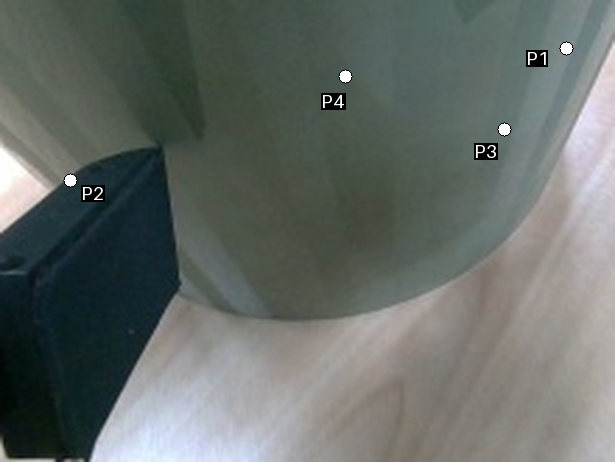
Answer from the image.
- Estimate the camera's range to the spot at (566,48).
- 10.8 centimetres.
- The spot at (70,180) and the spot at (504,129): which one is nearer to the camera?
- The spot at (70,180).
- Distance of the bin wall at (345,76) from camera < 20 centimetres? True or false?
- True.
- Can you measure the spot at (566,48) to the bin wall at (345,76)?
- 4.6 centimetres.
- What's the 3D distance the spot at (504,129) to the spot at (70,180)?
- 8.1 centimetres.
